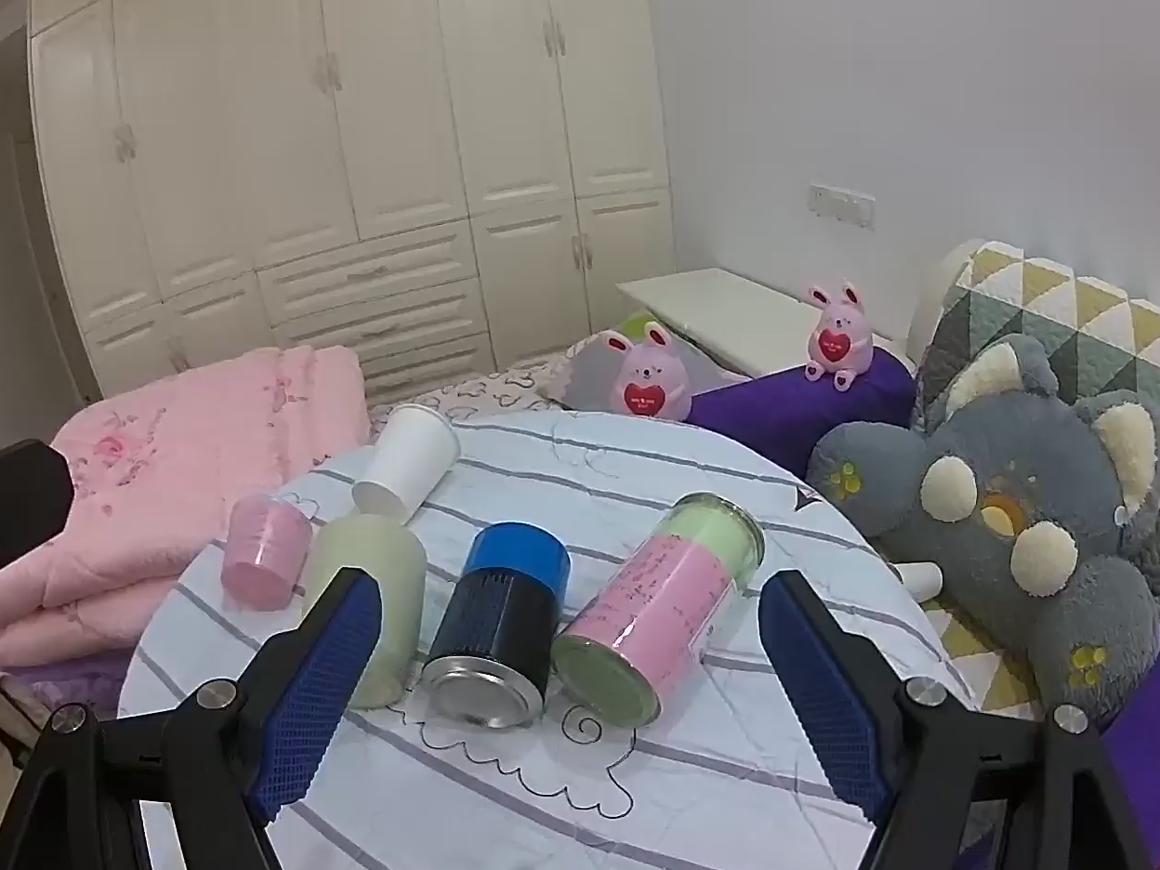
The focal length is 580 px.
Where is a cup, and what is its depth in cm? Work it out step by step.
Pixel: (415, 451)
Edges: (373, 448), (438, 481)
Span in the image = √((438 − 373)² + (481 − 448)²) = 73 px
Actual span ≈ 5.9 cm
Depth = focal length × actual span ÷ span in the image = 580 × 5.9 ÷ 73 = 46.9 cm
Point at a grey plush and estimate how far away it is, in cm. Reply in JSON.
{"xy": [1034, 451], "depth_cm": 54.4}
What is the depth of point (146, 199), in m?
1.47
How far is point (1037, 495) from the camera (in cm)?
52.7
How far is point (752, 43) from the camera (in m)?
1.30
